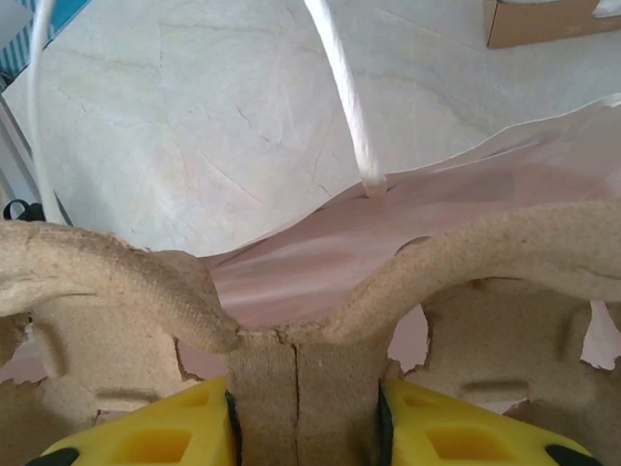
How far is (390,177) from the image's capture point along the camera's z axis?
14.05 inches

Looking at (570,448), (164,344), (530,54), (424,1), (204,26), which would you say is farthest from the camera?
(204,26)

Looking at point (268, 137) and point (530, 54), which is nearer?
point (530, 54)

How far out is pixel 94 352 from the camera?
97mm

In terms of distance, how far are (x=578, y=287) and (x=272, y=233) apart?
0.313 m

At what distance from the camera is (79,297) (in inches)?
3.41

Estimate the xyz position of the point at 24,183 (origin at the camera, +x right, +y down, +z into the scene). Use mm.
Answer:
(-317, -55, 473)

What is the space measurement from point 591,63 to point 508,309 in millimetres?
328

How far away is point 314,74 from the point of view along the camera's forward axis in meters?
0.391

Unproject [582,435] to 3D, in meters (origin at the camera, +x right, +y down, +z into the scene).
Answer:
(0.060, 0.045, 0.096)

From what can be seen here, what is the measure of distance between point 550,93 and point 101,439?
0.372m

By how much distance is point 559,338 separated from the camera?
9.2 cm

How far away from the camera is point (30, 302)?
80mm

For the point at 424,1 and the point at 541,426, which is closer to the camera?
the point at 541,426

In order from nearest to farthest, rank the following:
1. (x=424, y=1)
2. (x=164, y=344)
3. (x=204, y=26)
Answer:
1. (x=164, y=344)
2. (x=424, y=1)
3. (x=204, y=26)

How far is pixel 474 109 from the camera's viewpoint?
1.144ft

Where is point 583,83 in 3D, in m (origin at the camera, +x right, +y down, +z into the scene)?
(0.205, -0.112, 0.329)

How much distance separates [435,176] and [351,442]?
0.299m

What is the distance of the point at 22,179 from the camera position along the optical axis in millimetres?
475

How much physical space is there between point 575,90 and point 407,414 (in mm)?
345

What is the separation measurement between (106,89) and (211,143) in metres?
0.147

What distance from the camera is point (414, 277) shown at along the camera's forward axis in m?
0.066

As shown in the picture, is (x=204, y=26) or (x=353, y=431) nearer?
(x=353, y=431)
